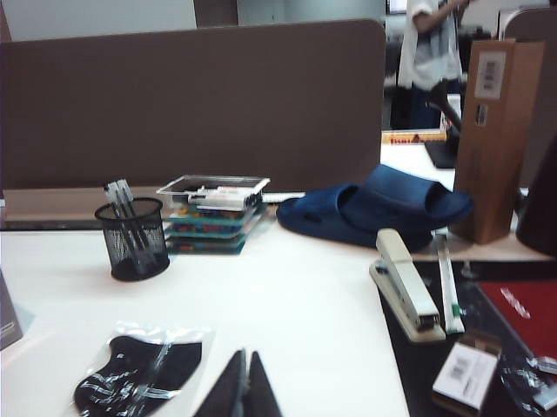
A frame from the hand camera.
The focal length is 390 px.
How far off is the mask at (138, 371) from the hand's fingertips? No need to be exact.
14 in
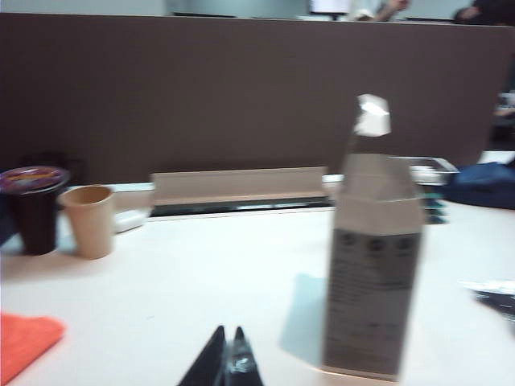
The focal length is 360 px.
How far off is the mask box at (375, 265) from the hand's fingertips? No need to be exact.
9 in
